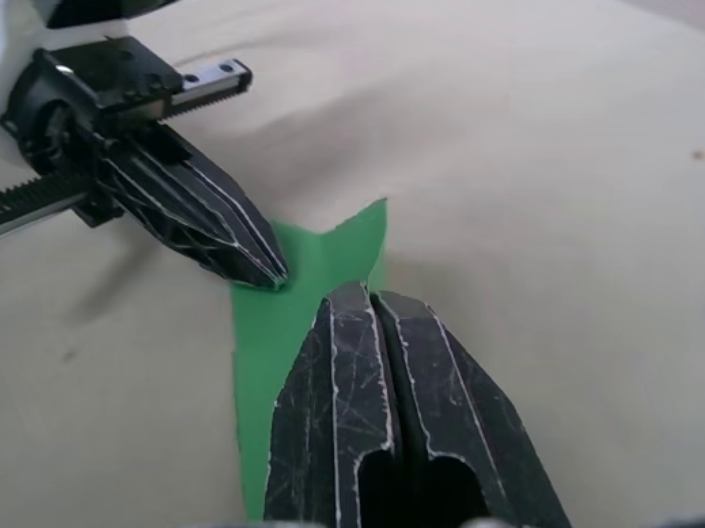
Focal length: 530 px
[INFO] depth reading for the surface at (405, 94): 228mm
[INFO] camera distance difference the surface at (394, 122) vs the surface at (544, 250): 57mm
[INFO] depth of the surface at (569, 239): 160mm
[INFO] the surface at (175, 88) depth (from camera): 163mm
